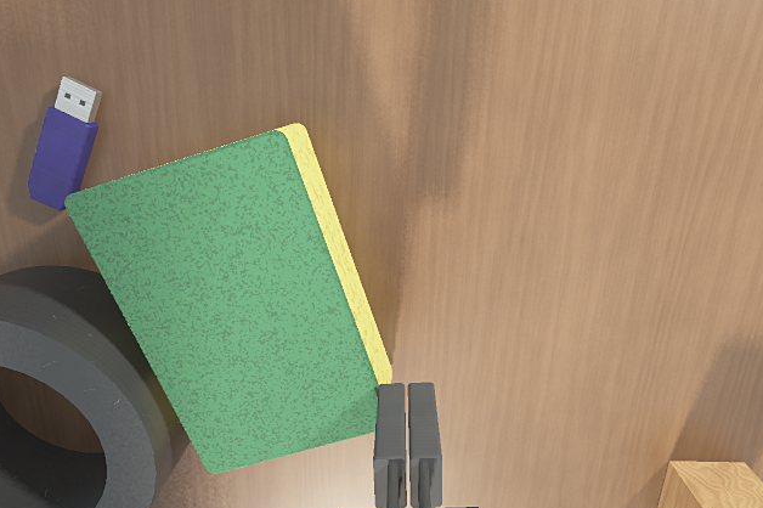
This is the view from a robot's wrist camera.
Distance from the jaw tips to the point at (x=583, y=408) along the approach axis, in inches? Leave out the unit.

1.6

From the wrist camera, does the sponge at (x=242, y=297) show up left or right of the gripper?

left

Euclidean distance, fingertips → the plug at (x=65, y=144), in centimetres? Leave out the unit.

15.7

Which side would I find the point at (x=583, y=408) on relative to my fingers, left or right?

right

